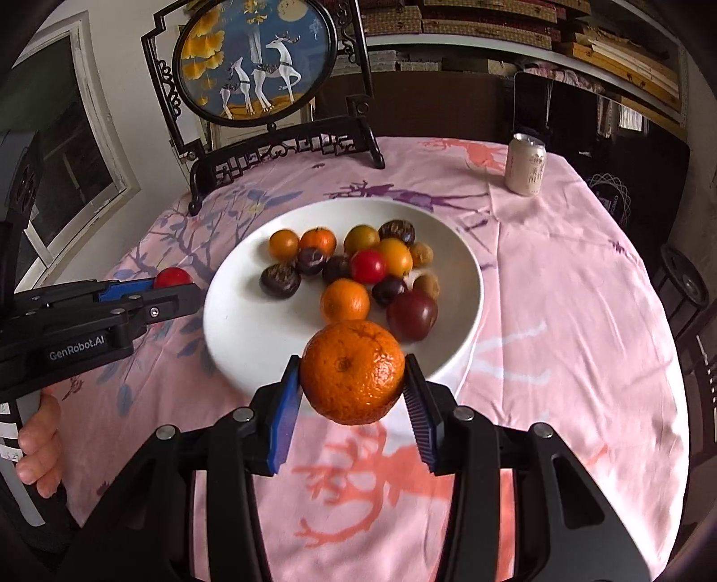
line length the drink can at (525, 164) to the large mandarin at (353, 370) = 401 millimetres
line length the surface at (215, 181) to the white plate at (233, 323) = 412 millimetres
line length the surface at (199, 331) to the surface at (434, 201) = 335 millimetres
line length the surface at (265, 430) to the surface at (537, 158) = 444 millimetres
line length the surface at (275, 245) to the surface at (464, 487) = 276 millimetres
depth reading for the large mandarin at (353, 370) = 99 millimetres
